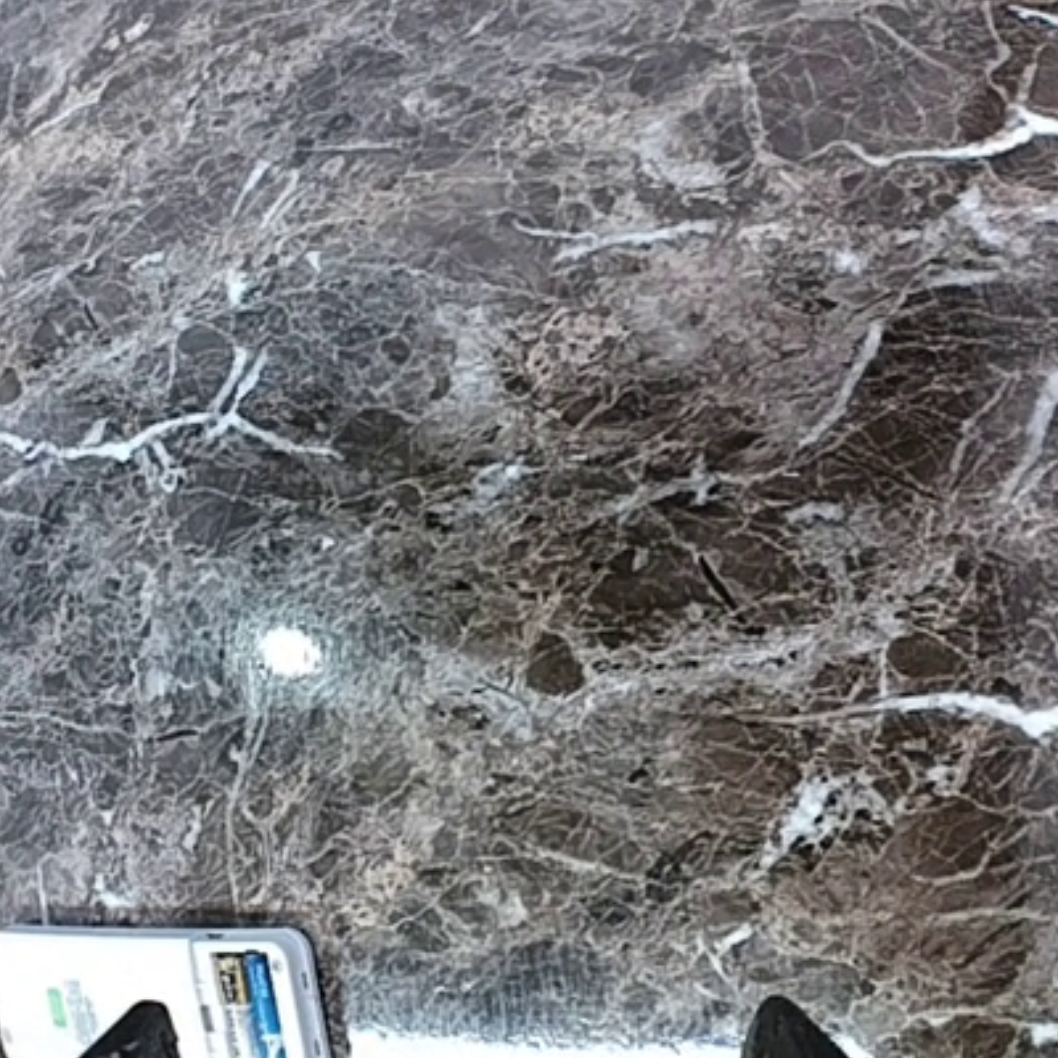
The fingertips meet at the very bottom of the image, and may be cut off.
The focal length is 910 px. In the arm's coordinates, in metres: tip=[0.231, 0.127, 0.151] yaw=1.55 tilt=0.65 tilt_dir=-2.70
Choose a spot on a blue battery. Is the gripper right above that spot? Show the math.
Blue battery: pixel (265, 1019)
Spot straight below the gripper: (641, 852)
Gap right in the image ≈ -0.109 m
Gap up in the image ≈ -0.055 m
Image right, in the arm's axes = (cos(yaw), sin(yaw)) = (cos(1.55), sin(1.55)) = (0.021, 1.000)
Image up, in the arm's axes = (-sin(yaw), cos(yaw)) = (-1.000, 0.021)
Move = gap right × image right + gap up × image up = -0.109 × (0.021, 1.000) + (-0.055) × (-1.000, 0.021) = (0.053, -0.110) m
Goal = tip + move = (0.231, 0.127) + (0.053, -0.110) = (0.284, 0.017) m
Length of the move = √(0.053² + (-0.110)²) = 0.122 m
Lined up (within 0.02 m)? 0.122 ≥ 0.02, so no
